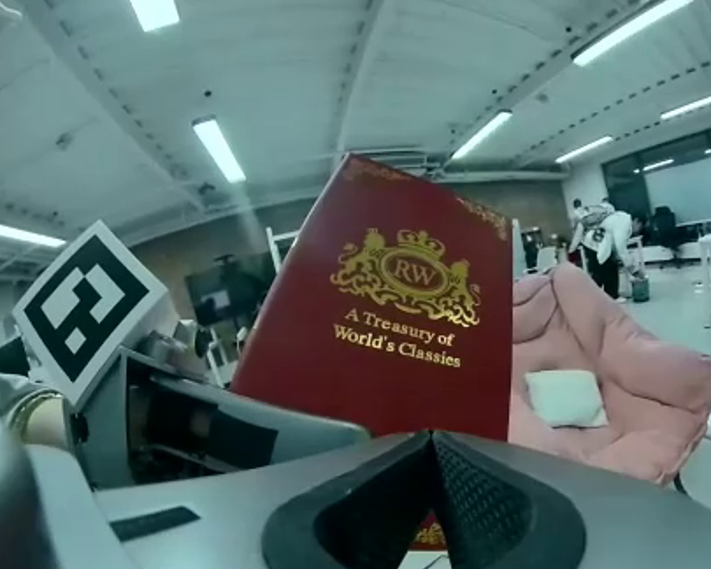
1. the depth at the spot at <260, 180>?
Approximately 3.92 m
2. the depth at the spot at <485, 190>?
Approximately 4.38 m
3. the depth at the spot at <327, 134>?
Approximately 3.15 m
4. the depth at the spot at <357, 139>?
Approximately 3.37 m
5. the depth at the spot at <448, 136>?
Approximately 3.51 m
6. the depth at the spot at <420, 171>?
Approximately 4.03 m
7. Need depth of the spot at <667, 417> from the camera.
Approximately 0.31 m
8. Could you work out the distance between the spot at <357, 139> and the spot at <420, 171>?
Approximately 1.21 m
